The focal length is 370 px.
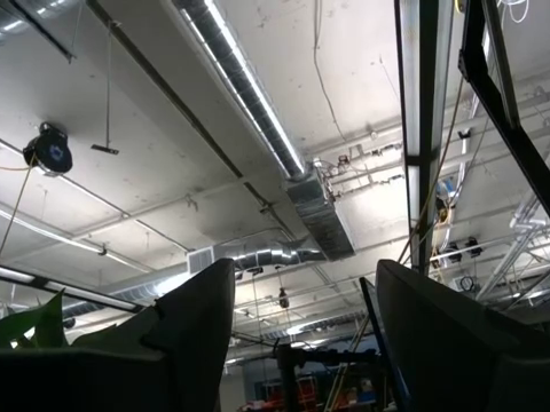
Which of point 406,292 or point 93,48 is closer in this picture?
point 406,292

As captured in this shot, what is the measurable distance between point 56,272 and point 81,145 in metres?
1.995

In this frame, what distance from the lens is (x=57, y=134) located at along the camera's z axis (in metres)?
2.429

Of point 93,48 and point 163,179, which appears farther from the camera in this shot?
point 163,179

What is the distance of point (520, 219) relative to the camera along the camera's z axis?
3.876 meters

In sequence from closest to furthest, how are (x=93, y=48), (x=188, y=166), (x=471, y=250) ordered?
(x=93, y=48)
(x=188, y=166)
(x=471, y=250)

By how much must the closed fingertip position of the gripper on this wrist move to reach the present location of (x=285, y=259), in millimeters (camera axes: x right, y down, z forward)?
(97, 509, 3576)

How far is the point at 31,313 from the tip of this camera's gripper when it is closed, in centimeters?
14.1

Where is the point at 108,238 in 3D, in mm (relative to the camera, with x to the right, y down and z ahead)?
(-1624, 319, 3586)

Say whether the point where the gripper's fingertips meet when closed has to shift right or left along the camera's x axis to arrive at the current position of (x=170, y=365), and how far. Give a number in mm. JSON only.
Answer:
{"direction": "left", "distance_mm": 25}

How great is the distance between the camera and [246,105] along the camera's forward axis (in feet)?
6.706

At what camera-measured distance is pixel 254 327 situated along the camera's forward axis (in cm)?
566.9

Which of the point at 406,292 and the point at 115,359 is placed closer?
the point at 115,359

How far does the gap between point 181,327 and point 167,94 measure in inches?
95.63

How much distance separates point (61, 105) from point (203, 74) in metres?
0.907

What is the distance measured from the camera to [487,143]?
311.3cm

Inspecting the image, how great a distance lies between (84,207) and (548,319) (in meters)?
5.839

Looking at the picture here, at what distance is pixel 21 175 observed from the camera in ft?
8.857

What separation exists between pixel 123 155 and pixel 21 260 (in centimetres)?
192.4

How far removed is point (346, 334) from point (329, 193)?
11.215ft

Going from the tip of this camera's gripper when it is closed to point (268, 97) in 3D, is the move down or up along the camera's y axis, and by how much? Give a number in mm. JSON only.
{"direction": "up", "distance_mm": 622}

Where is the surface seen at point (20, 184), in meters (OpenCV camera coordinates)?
(-1.935, -0.161, 2.777)

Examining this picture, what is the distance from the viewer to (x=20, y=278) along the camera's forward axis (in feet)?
11.401

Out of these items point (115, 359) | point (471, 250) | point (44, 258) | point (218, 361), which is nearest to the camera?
point (115, 359)

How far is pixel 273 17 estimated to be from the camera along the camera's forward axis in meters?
1.995

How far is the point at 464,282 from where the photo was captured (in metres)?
5.255

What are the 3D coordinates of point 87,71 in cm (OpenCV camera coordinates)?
(-107.1, -76.9, 210.3)
